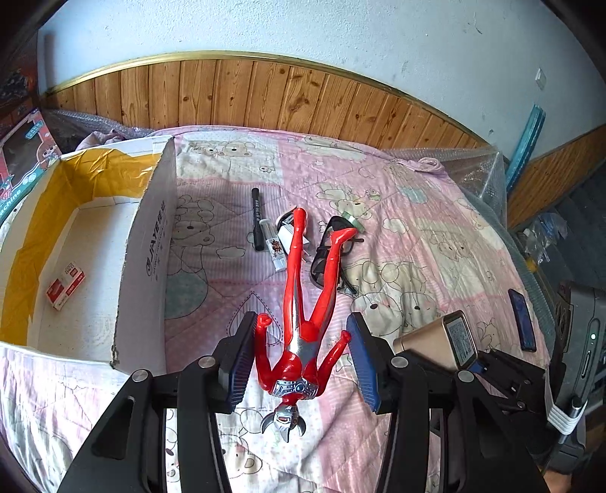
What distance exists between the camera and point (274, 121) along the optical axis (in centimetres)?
54.6

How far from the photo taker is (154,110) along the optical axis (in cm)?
43.1

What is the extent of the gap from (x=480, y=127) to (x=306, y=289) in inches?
35.74

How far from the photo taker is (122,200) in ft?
1.010

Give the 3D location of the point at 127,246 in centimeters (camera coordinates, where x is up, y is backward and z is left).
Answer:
(0.8, -13.7, 12.9)

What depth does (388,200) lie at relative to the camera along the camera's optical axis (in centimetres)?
49.3

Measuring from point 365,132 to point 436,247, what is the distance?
403 millimetres

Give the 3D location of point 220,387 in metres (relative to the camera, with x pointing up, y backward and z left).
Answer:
(-0.045, -0.068, 0.028)

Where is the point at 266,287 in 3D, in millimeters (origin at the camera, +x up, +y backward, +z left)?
(-38, -288, 45)

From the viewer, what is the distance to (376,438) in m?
0.190

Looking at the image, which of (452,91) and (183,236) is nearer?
(183,236)

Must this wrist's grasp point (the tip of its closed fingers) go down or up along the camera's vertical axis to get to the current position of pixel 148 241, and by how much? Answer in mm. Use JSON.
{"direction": "up", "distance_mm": 50}

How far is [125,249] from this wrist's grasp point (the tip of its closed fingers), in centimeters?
13.5

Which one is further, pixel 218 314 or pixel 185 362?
pixel 218 314

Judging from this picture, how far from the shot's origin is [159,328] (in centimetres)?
19.8

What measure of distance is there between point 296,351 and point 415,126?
2.515ft

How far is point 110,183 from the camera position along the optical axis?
0.272 metres

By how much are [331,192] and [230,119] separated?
0.346 meters

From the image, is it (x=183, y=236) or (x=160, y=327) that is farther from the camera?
(x=183, y=236)

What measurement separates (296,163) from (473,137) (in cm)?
71.2

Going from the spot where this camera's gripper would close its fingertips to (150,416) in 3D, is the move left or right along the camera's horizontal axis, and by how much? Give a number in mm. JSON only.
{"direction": "left", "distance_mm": 48}

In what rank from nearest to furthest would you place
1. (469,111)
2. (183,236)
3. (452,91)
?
(183,236), (452,91), (469,111)

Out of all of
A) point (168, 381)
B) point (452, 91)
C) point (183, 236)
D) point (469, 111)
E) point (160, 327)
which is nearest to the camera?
point (168, 381)

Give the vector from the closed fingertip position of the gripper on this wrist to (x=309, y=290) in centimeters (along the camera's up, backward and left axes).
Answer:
(-0.8, -17.0, -0.9)

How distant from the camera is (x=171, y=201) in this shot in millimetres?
281

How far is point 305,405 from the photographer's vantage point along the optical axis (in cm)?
20.7

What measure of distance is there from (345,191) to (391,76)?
39.3cm
